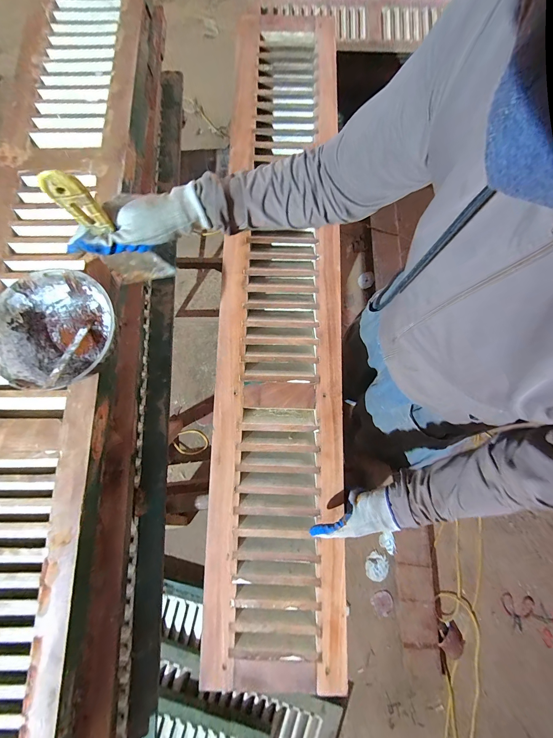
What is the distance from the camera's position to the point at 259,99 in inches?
30.73

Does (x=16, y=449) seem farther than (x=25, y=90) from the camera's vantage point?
No

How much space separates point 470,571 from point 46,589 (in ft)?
4.688

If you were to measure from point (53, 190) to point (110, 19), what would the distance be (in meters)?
0.795

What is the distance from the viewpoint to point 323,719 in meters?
0.998

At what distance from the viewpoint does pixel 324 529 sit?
1.603 feet

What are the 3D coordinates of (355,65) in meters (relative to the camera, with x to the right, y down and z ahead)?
(0.357, -1.359, 1.291)

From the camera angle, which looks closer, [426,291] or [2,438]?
[426,291]

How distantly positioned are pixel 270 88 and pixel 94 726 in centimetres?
148.3

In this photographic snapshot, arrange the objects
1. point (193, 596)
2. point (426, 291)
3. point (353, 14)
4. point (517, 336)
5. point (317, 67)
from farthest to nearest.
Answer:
point (353, 14), point (193, 596), point (317, 67), point (426, 291), point (517, 336)

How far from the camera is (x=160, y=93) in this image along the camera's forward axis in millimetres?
802

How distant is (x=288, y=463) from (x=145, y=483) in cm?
33.4

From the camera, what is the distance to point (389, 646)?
1078 mm

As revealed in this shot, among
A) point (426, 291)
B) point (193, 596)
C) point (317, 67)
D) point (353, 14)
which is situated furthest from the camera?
point (353, 14)

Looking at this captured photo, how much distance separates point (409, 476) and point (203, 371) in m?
1.138

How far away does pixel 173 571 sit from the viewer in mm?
1200

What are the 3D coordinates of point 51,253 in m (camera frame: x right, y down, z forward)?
(-0.466, -0.237, 0.595)

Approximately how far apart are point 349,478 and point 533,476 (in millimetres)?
403

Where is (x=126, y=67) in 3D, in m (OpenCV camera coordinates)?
(-0.357, -0.712, 0.688)

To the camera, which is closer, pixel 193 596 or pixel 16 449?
pixel 16 449

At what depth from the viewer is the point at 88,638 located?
1.693ft

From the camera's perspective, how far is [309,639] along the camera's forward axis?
20.78 inches

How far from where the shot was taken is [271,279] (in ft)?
2.234
